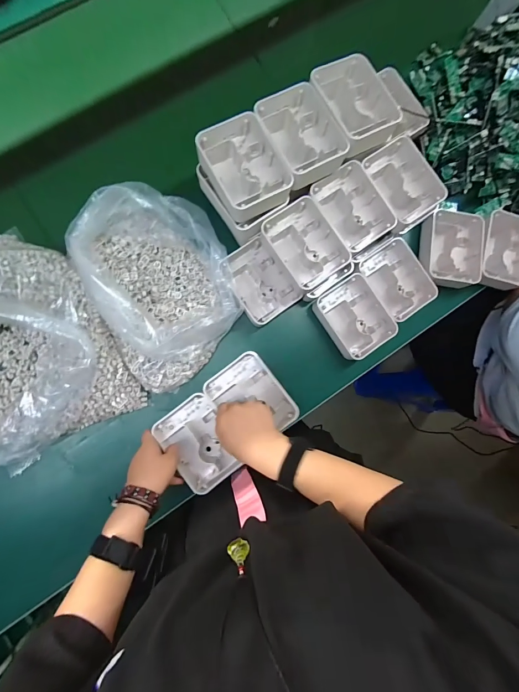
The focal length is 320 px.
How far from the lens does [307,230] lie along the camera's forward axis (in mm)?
519

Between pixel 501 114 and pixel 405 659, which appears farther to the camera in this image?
pixel 501 114

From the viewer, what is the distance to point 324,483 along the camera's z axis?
0.369m

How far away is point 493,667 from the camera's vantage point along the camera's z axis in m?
0.154

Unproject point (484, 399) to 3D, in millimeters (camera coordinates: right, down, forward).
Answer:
(494, 117, 695)

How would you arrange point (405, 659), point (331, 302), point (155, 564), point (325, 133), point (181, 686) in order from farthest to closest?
point (331, 302), point (325, 133), point (155, 564), point (181, 686), point (405, 659)

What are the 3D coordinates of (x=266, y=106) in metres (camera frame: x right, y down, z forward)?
(0.011, -0.348, 0.462)

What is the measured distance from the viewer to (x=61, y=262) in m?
0.477

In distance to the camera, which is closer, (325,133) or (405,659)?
(405,659)

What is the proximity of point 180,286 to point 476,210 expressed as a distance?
0.576 meters

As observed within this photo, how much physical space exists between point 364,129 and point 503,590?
1.750 ft

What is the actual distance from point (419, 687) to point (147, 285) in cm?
52.8

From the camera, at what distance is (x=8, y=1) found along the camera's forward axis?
0.519 meters

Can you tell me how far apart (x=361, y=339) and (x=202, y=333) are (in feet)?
0.943

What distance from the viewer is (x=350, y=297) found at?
1.871 ft

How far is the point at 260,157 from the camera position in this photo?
47.2 cm

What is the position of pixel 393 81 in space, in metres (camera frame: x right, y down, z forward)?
(0.237, -0.469, 0.564)

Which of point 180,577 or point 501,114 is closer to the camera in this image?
point 180,577

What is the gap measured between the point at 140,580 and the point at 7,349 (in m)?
0.400

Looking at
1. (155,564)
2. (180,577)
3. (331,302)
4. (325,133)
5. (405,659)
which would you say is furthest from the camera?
(331,302)

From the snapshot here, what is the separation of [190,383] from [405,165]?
1.698ft

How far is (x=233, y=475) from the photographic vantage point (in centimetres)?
48.0

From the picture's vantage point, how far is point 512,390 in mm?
616
